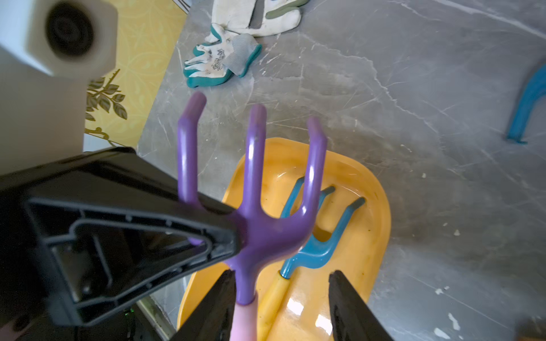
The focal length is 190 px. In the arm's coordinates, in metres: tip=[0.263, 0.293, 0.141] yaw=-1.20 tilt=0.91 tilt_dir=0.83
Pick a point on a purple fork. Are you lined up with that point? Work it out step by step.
Purple fork: at (272, 237)
Where the gripper would land if it went straight down: (339, 259)
Error right in the image ~ -0.004 m
Error up in the image ~ 0.019 m
Image right, in the arm's axes = (cos(yaw), sin(yaw)) = (cos(-1.20), sin(-1.20)) = (0.362, -0.932)
Image up, in the arm's axes = (-sin(yaw), cos(yaw)) = (0.932, 0.362)
Move = error right * image right + error up * image up = -0.004 * (0.362, -0.932) + 0.019 * (0.932, 0.362) = (0.016, 0.011) m
Goal = tip + move = (0.263, 0.293) + (0.016, 0.011) = (0.279, 0.304) m
Length of the move = sqrt(0.016**2 + 0.011**2) = 0.019 m
Lined up (within 0.02 m)? 0.019 < 0.02, so yes
